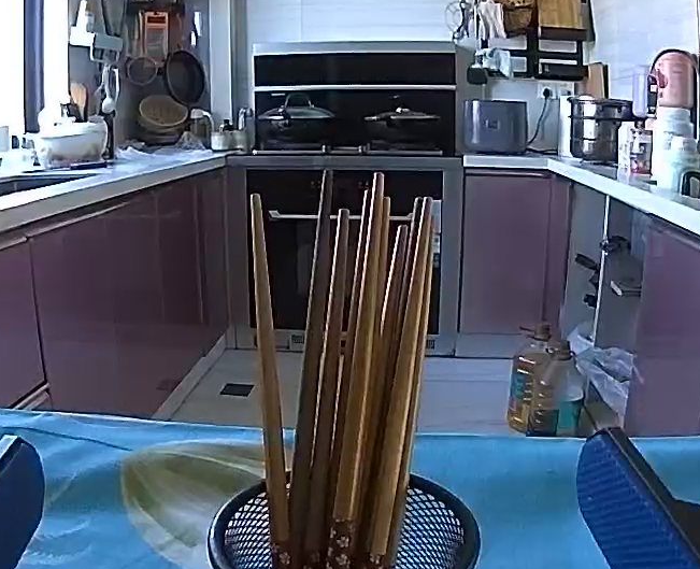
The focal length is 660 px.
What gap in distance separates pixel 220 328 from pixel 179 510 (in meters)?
2.207

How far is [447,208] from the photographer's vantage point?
240.2 centimetres

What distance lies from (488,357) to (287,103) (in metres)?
1.304

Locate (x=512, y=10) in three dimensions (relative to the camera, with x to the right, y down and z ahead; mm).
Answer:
(721, -1181, 2638)

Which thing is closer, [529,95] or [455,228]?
[455,228]

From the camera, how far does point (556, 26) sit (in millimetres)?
2634

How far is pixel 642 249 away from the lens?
153.9 centimetres

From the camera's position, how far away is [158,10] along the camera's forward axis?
2.672 m

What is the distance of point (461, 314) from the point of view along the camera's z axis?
2508 millimetres

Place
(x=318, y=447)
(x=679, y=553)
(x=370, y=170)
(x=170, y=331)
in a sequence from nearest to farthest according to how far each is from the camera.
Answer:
(x=679, y=553) → (x=318, y=447) → (x=170, y=331) → (x=370, y=170)

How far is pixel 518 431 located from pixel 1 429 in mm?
1735

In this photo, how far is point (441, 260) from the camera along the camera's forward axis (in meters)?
2.452

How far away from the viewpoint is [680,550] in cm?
7.9

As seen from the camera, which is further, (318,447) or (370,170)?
(370,170)

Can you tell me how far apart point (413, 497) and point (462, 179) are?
221.7 cm

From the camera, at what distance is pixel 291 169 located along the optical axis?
2.429 m

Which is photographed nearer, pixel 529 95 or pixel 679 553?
pixel 679 553

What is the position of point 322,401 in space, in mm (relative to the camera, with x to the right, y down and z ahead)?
(-10, 43, 241)

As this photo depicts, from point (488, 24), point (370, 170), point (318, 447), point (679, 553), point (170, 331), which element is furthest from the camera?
point (488, 24)

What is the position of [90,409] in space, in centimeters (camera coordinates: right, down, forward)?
(-59.4, 29.3, 142.5)

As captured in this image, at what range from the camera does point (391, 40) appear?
2.732m

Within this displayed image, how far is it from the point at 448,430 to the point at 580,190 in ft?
2.824

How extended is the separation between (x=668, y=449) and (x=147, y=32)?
9.084 ft
